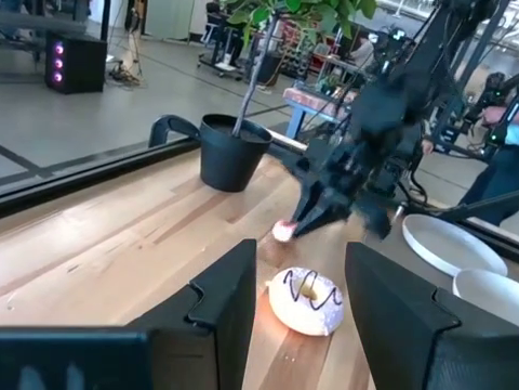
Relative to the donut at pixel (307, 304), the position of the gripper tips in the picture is higher.
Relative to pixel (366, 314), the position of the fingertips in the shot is higher.
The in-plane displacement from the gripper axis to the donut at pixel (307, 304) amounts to 21 mm to the right and 175 mm down.
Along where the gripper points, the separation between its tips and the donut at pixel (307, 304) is 211 mm.
